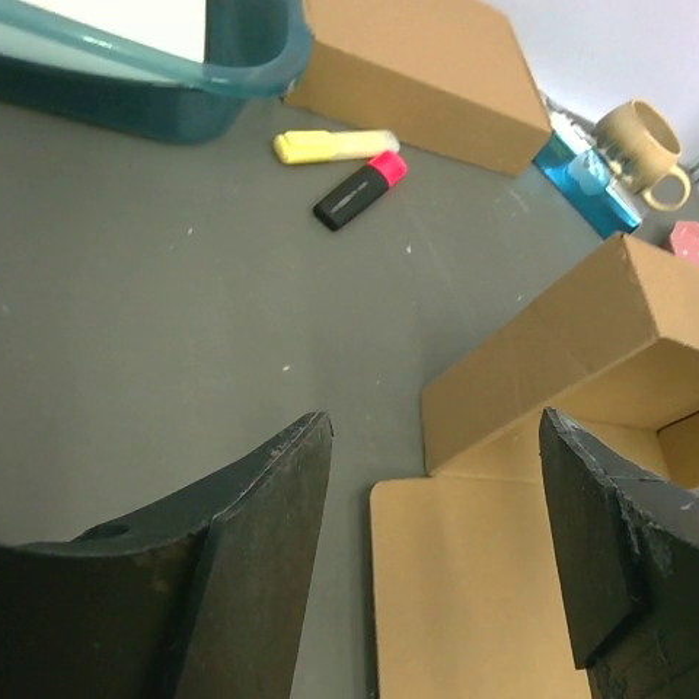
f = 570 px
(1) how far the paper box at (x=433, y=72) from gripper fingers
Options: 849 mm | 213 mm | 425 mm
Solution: 425 mm
